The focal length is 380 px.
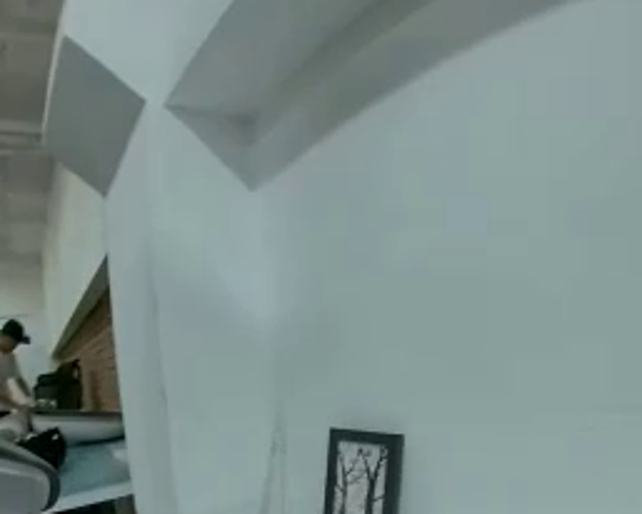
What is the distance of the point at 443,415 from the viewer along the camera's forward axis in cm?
38.0

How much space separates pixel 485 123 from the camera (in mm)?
397

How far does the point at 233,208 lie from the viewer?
0.679m

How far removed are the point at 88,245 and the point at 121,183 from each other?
888 mm

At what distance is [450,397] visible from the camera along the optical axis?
37.7 centimetres

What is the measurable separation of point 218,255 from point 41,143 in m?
2.728

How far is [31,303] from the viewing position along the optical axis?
13.790ft

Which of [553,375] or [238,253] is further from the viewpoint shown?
[238,253]

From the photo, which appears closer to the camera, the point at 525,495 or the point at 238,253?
the point at 525,495

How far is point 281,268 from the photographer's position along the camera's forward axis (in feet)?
2.073

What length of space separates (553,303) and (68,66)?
83.5cm

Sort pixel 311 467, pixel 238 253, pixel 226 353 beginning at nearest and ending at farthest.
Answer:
pixel 311 467
pixel 226 353
pixel 238 253

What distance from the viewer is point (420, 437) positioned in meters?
0.393

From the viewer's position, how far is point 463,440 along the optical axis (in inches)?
14.00

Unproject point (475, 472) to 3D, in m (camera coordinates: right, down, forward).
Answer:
(0.168, 0.211, 0.335)

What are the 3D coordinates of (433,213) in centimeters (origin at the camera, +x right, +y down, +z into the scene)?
(12.3, -5.1, 43.2)

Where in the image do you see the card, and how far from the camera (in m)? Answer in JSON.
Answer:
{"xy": [363, 492], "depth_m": 0.407}

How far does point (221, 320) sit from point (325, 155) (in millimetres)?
300
